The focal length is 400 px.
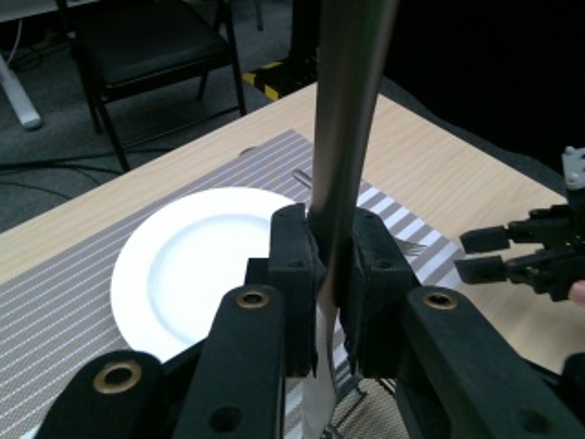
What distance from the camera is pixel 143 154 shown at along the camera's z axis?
4.637 ft

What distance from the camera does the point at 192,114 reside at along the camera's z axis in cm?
157.6

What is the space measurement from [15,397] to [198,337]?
153mm

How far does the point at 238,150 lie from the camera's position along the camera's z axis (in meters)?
0.53

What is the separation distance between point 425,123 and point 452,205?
6.47 inches

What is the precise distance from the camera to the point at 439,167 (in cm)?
52.6

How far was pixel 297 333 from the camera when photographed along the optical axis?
0.08 metres

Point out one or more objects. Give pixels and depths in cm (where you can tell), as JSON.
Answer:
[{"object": "knife", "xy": [346, 110]}, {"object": "plate", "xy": [196, 255], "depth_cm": 41.0}]

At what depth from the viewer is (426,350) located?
63mm

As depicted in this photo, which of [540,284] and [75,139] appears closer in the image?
[540,284]

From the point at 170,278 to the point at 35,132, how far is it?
1474 mm

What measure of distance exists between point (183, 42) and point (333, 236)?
47.01 inches

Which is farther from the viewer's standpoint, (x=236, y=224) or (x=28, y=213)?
(x=28, y=213)

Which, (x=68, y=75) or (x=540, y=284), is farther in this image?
(x=68, y=75)

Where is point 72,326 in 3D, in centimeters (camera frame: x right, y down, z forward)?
(-20.3, 9.9, 36.3)

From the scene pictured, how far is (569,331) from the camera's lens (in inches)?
14.88

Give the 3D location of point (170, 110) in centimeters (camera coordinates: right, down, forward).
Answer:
(-48.8, -43.7, 158.9)

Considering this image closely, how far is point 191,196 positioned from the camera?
42.7 centimetres
